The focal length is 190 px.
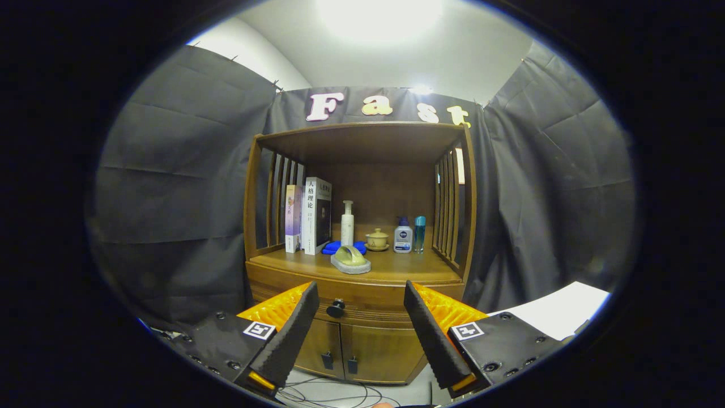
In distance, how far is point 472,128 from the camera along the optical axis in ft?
3.905

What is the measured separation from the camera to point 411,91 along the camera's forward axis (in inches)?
48.76

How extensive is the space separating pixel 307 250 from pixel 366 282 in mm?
258

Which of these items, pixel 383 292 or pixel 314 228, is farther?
pixel 314 228

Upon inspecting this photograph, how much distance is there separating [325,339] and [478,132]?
172.2 centimetres

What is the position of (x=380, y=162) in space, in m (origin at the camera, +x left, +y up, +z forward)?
(-0.053, 0.217, 0.691)

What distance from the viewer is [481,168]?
113.5cm

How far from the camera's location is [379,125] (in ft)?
1.244

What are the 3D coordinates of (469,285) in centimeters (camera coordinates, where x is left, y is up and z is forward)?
(-73.3, -60.5, 108.1)

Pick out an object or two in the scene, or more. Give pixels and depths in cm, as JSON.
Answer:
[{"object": "drawer", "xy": [362, 305], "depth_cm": 34.9}, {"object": "countertop", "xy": [396, 266], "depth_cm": 45.2}]

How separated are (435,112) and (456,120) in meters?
0.188

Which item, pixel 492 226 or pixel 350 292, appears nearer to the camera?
pixel 350 292

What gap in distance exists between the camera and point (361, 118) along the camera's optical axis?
1.202 meters

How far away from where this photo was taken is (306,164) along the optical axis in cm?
73.2

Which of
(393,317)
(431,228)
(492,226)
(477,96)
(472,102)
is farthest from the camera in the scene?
(477,96)

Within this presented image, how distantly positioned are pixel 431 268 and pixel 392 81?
3.161 meters

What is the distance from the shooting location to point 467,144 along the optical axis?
337mm

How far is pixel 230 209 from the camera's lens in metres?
0.836
